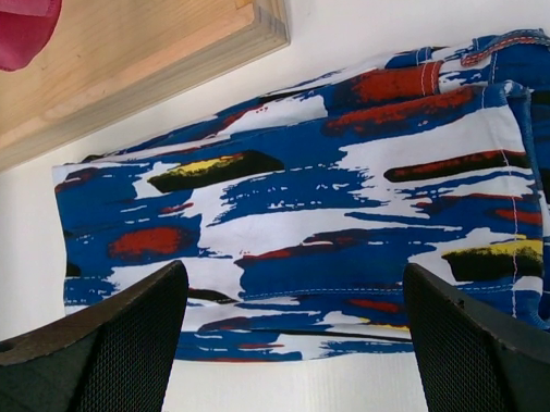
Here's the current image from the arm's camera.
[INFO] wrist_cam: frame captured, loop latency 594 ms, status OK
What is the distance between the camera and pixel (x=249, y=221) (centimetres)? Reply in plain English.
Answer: In camera coordinates, pixel (x=249, y=221) has a depth of 35.8 cm.
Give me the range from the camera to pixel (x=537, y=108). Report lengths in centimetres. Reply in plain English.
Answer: The range from the camera to pixel (x=537, y=108) is 22.1 cm.
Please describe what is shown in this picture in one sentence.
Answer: A folded piece of clothing with a blue, white, red, yellow and black brushstroke pattern lies on a white surface in front of two dark gripper fingers, with a light wooden object and part of a red item at the upper left.
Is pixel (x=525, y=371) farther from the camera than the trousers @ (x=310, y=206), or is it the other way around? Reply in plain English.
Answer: In this photo, of pixel (x=525, y=371) and the trousers @ (x=310, y=206), the more distant one is the trousers @ (x=310, y=206).
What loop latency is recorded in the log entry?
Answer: 594 ms
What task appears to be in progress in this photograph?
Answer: Folding or handling a garment
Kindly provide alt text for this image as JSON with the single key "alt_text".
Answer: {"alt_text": "Folded multicoloured patterned garment on a white surface, viewed between two dark gripper fingers, with a wooden object at the upper left"}
